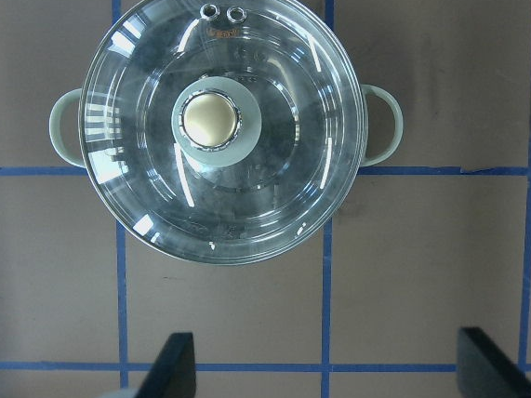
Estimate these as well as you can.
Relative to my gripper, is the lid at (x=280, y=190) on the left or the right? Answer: Left for the lid at (x=280, y=190).
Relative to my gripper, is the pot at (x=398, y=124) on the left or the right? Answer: Right for the pot at (x=398, y=124).
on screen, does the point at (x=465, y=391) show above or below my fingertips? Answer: The point at (x=465, y=391) appears below the fingertips in the camera image.
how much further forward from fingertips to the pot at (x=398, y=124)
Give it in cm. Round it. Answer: About 21 centimeters.
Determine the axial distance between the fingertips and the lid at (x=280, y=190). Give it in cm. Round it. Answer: 28 centimeters forward.
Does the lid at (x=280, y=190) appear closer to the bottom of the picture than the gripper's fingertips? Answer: No.
